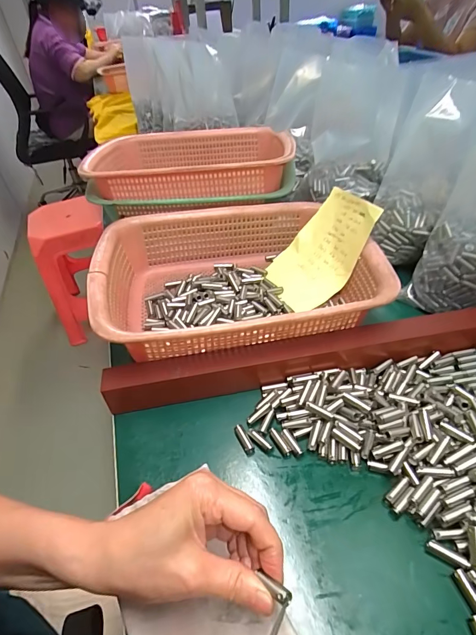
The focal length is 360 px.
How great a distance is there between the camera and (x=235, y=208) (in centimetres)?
46.8

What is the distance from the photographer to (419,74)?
0.445m

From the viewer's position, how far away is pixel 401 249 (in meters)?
0.456

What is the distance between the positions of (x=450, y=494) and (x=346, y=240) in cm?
27.7

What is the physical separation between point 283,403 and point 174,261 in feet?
0.833

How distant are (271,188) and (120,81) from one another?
3.424 ft

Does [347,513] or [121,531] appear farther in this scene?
[347,513]

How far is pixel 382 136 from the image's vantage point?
467 millimetres

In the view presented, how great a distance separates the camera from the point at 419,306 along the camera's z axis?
41.7 centimetres

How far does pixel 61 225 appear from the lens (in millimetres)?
1269

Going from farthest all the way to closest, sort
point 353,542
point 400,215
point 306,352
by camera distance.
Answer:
point 400,215
point 306,352
point 353,542

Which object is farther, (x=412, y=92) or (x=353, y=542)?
(x=412, y=92)

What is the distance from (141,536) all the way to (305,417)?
15.9 cm

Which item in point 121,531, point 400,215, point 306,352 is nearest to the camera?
point 121,531

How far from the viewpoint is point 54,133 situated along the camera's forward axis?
1935 mm

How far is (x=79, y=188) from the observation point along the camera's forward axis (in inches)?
91.31

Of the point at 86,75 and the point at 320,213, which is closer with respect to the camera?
the point at 320,213

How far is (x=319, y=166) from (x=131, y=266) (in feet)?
1.004

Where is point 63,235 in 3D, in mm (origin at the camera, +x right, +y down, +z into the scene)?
(-593, -278, 1217)

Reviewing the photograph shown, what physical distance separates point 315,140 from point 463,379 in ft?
1.231

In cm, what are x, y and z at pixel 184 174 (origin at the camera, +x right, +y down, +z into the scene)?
(-6.9, -18.2, 45.6)

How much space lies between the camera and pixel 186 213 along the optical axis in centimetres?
45.9

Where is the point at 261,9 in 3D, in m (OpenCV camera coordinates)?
(0.091, -1.198, 1.393)
